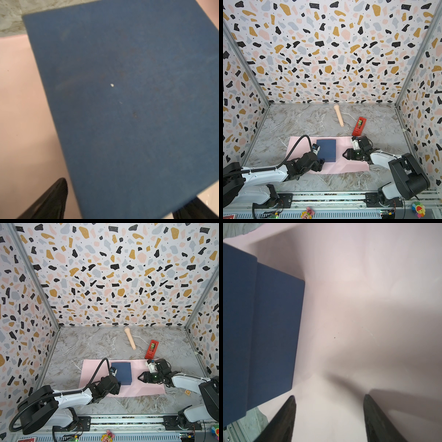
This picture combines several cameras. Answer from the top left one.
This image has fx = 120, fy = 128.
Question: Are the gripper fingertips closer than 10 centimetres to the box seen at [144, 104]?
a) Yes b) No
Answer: a

